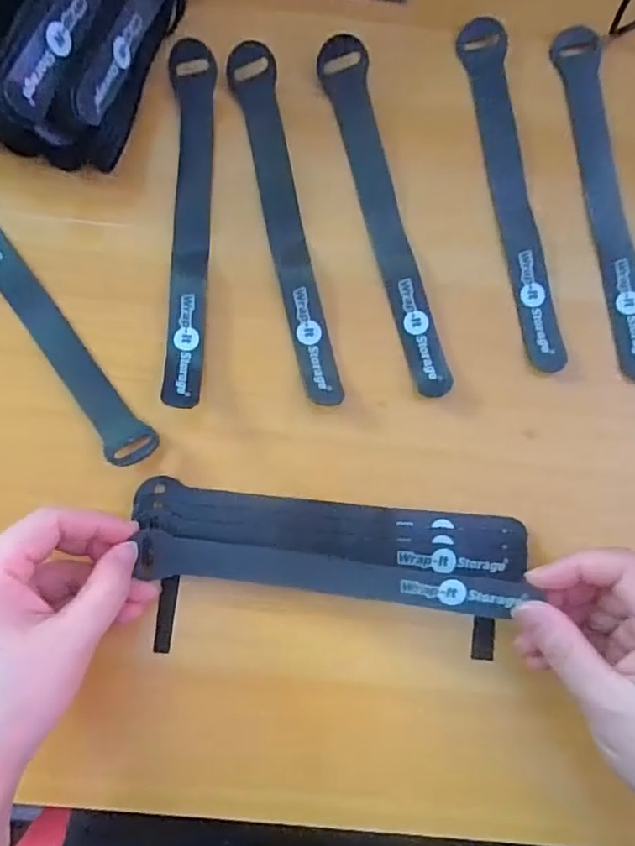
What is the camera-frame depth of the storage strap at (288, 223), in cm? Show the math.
Opposite edges: (244, 42), (320, 405)
True size across the view ~ 20.1 cm
Size in pixels = sqrt((320 - 244)**2 + (405 - 42)**2) = 371 px
Focal length ~ 600 px
Distance = focal length * true size / size in pixels = 600 * 20.1 / 371 = 32.5 cm
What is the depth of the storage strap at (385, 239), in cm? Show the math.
Opposite edges: (337, 34), (431, 399)
True size across the view ~ 20.8 cm
Size in pixels = sqrt((431 - 337)**2 + (399 - 34)**2) = 377 px
Distance = focal length * true size / size in pixels = 600 * 20.8 / 377 = 33.1 cm
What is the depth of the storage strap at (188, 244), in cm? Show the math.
Opposite edges: (192, 39), (185, 408)
True size across the view ~ 19.7 cm
Size in pixels = sqrt((192 - 185)**2 + (408 - 39)**2) = 369 px
Distance = focal length * true size / size in pixels = 600 * 19.7 / 369 = 32.0 cm
